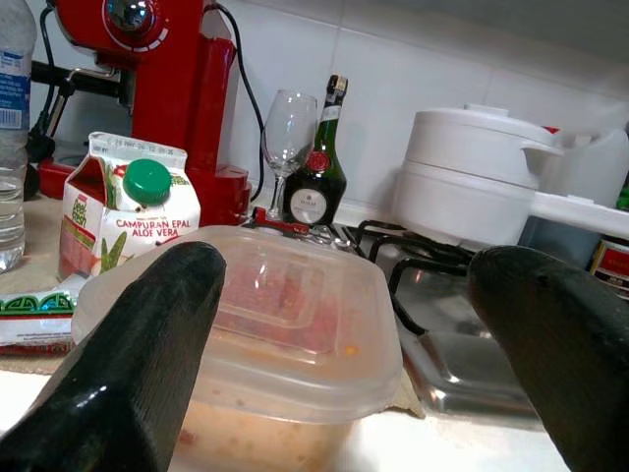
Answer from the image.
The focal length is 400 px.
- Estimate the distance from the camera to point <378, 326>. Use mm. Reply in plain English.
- About 190 millimetres from the camera.
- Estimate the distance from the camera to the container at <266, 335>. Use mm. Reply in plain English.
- About 171 millimetres from the camera.
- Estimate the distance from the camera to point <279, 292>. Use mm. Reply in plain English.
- About 219 millimetres from the camera.
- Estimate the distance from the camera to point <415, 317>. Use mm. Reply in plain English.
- About 328 millimetres from the camera.
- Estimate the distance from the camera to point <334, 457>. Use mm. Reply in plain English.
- About 171 millimetres from the camera.
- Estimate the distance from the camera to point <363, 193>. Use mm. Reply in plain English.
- About 713 millimetres from the camera.
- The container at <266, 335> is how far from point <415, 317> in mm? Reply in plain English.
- Roughly 191 millimetres.
